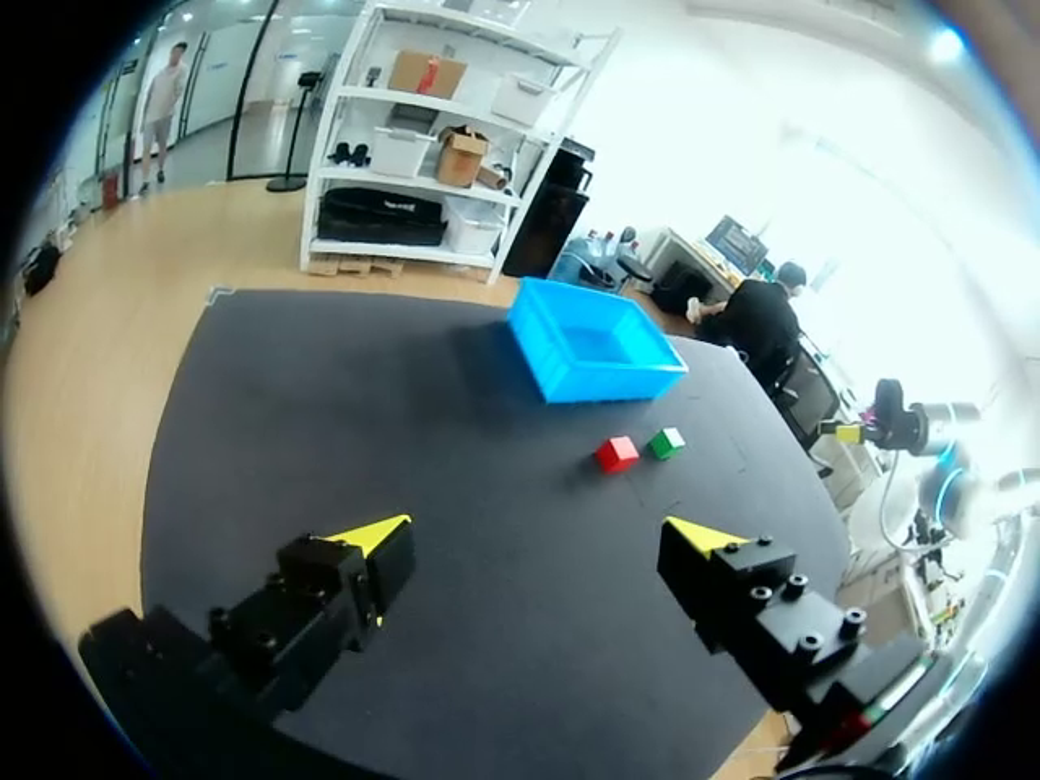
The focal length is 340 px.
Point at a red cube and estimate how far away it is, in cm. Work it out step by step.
Location: (616, 454)
Edges: (603, 468), (631, 441)
Size in pixels = √((631 - 603)² + (468 - 441)²) = 39 px
Actual size ≈ 4.4 cm
Distance = focal length × actual size / size in pixels = 340 × 4.4 / 39 = 38.4 cm
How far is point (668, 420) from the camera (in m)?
0.492
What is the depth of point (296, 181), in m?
1.817
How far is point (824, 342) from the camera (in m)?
2.166
